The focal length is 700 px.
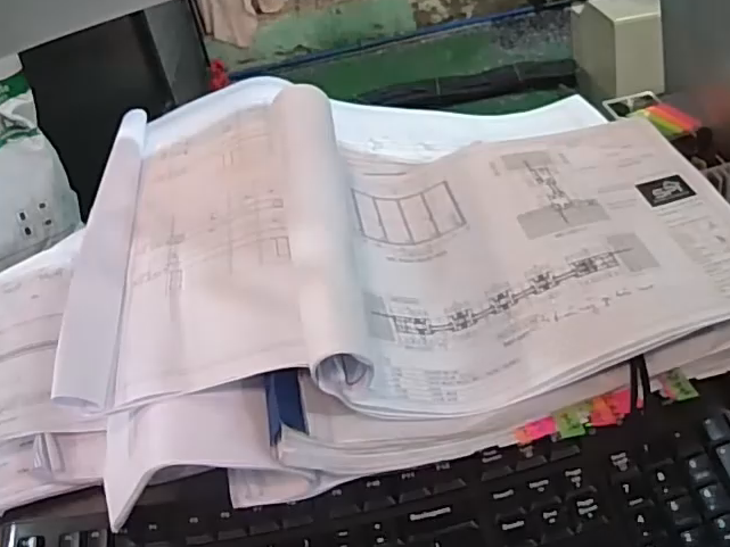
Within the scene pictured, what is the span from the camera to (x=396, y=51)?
12.500ft

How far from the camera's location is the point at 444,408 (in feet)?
1.151

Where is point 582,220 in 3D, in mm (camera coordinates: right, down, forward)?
(137, -32, 427)

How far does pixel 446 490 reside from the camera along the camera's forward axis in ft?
1.169

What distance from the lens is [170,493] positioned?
397 millimetres

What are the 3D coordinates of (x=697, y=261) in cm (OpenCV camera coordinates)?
(19.6, -0.4, 38.3)

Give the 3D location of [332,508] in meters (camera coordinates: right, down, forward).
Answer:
(-0.018, 0.127, 0.363)

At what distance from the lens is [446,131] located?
23.26 inches

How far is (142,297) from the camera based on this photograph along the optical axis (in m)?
0.415

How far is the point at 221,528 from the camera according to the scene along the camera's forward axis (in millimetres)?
367

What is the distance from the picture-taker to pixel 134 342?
0.385 m

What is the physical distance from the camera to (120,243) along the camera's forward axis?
454 millimetres
